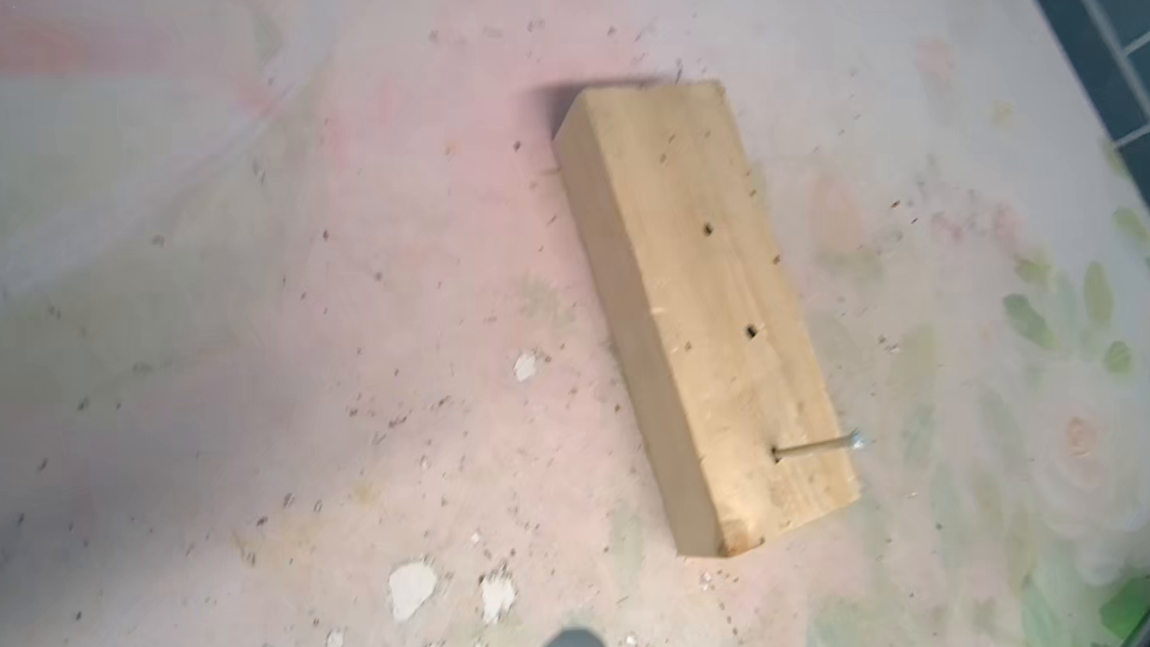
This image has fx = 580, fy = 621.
- Check whether the width of the wooden block is under 200mm.
= yes
- Roughly how long would you say the wooden block is in millimeters?
= 199
- please estimate depth for the wooden block
Use millimeters.
= 256
